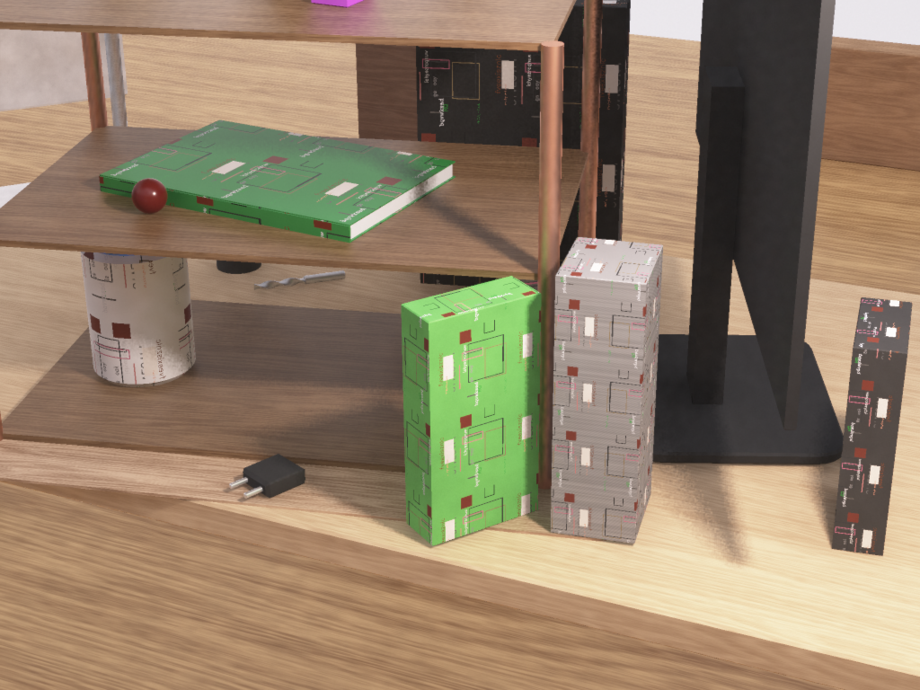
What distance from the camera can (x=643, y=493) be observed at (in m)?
1.208

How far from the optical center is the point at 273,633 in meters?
2.651

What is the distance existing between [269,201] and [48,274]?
448 millimetres

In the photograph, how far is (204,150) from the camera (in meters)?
1.402

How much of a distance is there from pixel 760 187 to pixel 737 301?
0.417 meters

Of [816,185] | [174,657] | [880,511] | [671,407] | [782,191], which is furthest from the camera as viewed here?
[174,657]

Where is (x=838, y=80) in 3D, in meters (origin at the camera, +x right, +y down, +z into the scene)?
(1.052, -0.735, 4.593)

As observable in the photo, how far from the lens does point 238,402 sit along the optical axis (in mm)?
1381

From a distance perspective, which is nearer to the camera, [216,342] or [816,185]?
[816,185]

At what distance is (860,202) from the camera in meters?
4.389

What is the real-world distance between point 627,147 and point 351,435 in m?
3.585

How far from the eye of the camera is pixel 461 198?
1334mm

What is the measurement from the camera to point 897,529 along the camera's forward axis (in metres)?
1.209

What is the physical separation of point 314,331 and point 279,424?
0.180 meters

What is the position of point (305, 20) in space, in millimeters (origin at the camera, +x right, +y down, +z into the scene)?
(-110, -232, 1180)

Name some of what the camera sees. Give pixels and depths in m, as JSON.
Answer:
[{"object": "ball", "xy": [149, 196], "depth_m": 1.290}]

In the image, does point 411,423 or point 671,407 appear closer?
point 411,423

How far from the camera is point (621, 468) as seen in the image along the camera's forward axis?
1166 mm
